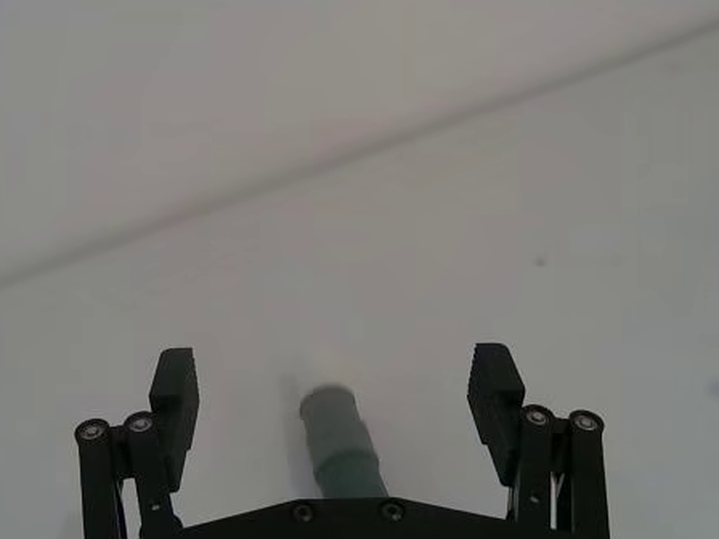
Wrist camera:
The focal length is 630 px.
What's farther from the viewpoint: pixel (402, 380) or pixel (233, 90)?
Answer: pixel (233, 90)
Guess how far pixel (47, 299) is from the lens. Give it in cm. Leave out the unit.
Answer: 37
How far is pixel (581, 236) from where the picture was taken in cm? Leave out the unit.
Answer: 40
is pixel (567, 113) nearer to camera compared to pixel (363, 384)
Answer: Nope
